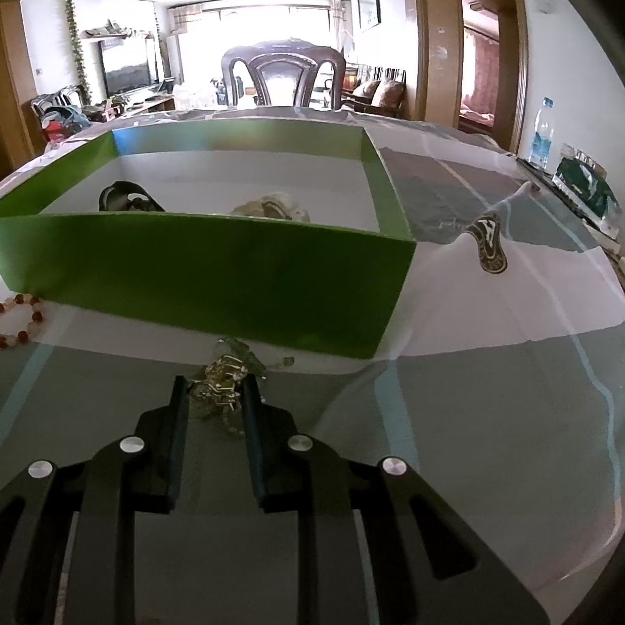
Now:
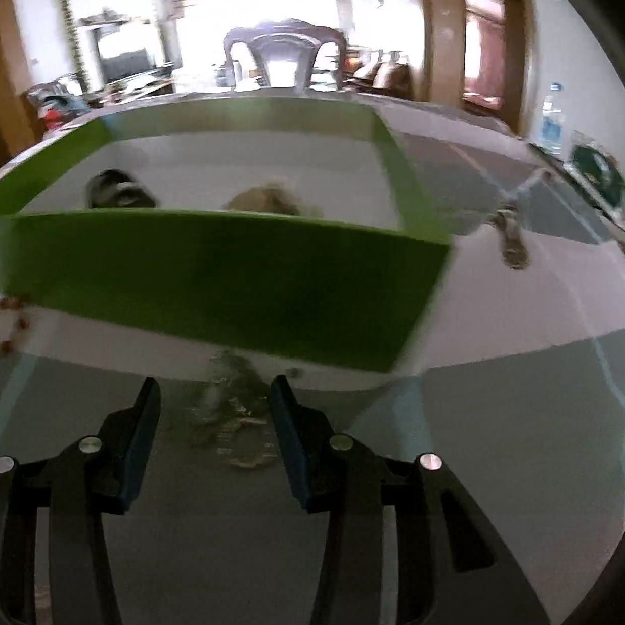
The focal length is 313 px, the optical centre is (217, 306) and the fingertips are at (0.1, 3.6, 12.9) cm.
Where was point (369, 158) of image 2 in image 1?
[358, 175]
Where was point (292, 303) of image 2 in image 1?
[282, 295]
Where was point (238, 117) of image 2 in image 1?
[238, 136]
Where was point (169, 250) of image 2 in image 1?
[178, 248]
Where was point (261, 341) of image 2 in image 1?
[256, 331]
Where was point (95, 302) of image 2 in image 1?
[108, 296]
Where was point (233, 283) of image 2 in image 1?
[232, 278]
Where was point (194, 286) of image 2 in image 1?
[198, 281]
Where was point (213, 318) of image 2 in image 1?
[213, 311]
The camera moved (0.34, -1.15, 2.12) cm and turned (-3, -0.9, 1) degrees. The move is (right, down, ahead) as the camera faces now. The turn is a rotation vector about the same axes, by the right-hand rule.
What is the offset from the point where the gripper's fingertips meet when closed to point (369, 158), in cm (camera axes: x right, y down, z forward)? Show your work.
Match in image 1: (358, 175)
Lens distortion: too large to triangulate
Depth ~ 21.5 cm
Right of the camera ~ 12.6 cm
Down from the camera ~ -12.2 cm
From the fingertips = (right, down, depth) - fingertips = (12.6, -12.2, 21.5) - (0.1, 3.6, 12.9) = (12.5, -15.8, 8.6) cm
Between the fingers? no
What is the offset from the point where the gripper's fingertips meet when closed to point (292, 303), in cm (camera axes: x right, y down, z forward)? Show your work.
Match in image 1: (282, 295)
Lens distortion: small
Without the rotation = (282, 295) rotated by (3, 0.9, -1) degrees = (287, 277)
Parallax in y = 277 - 303 = -26 px
Pixels from centre = 277 - 306 = -29 px
Depth = (focal length * move down - pixels from centre * move ahead) / parallax = (313 * (-1.15) - (-29) * 2.12) / (-26) = (-359.95 - (-61.48)) / (-26) = -298.47 / (-26) = 11.5 cm
Right of the camera = (x - centre x) * depth / focal length = (292 - 217) * 11.5 / 313 = 2.8 cm
Down from the camera = (y - centre y) * depth / focal length = (303 - 306) * 11.5 / 313 = -0.1 cm
From the fingertips = (right, down, depth) - fingertips = (2.8, -0.1, 11.5) - (0.1, 3.6, 12.9) = (2.7, -3.7, -1.4) cm
Between the fingers? no
